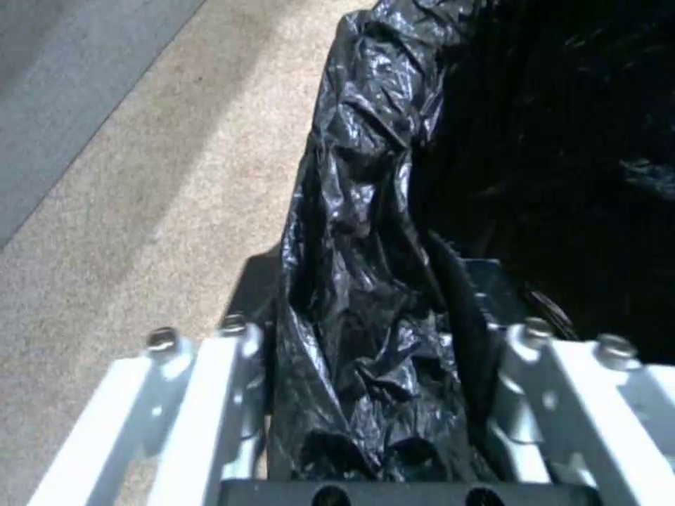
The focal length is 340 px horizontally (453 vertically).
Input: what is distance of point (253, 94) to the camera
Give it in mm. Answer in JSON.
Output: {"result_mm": 392}
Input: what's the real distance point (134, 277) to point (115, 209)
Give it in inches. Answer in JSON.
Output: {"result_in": 2.5}
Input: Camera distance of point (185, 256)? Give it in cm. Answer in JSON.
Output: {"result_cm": 33.6}
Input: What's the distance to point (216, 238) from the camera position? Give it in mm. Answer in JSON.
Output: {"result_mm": 341}
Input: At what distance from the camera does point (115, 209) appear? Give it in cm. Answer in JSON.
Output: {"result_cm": 34.7}
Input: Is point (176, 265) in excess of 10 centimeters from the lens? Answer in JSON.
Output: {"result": true}
